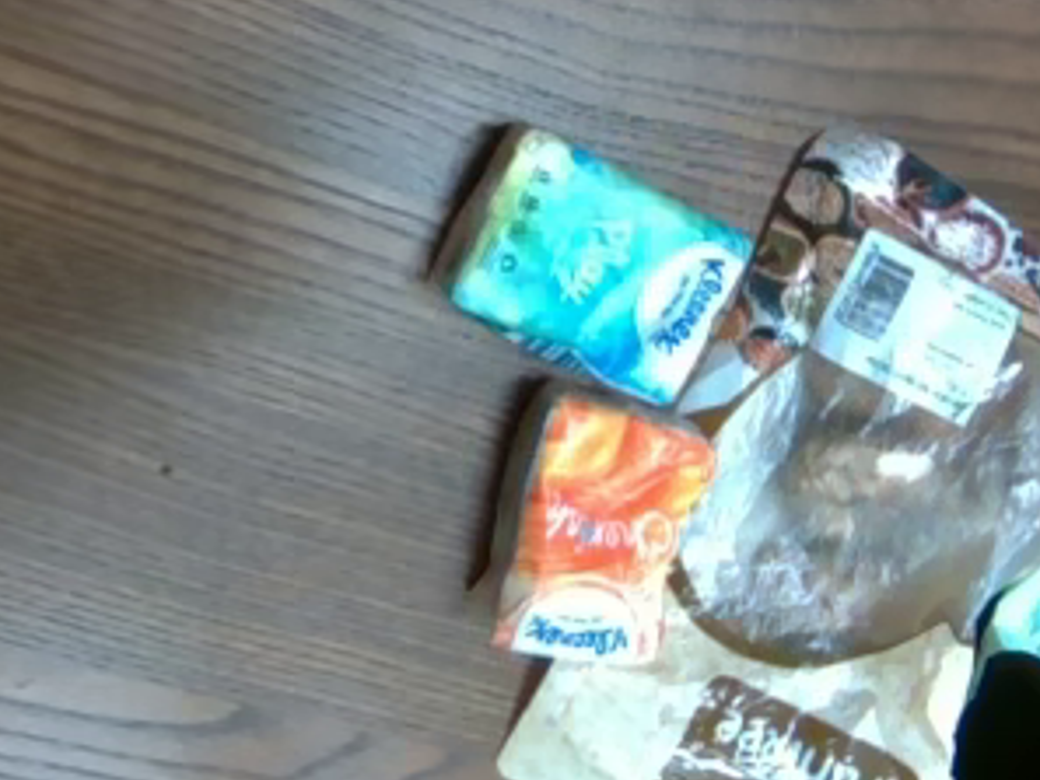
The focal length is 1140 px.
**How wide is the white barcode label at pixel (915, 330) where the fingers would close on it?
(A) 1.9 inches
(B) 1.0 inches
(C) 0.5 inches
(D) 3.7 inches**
A

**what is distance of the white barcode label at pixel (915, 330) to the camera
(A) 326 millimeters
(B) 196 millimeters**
A

